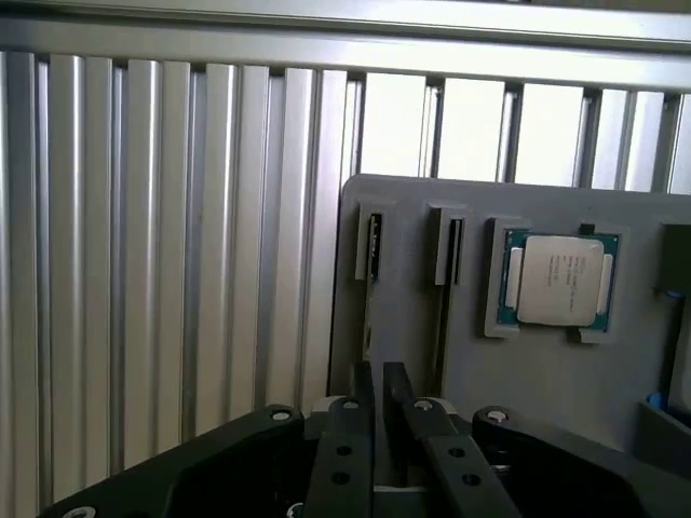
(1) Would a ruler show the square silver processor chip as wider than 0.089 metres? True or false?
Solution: false
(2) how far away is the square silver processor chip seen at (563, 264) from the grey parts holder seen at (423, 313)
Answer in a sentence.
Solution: It comes to 0.070 metres.
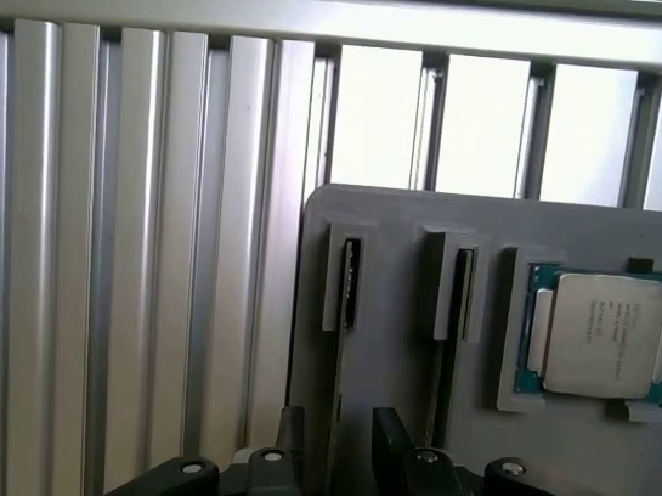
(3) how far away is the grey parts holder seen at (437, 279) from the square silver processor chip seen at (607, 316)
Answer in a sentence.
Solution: It comes to 0.062 metres.
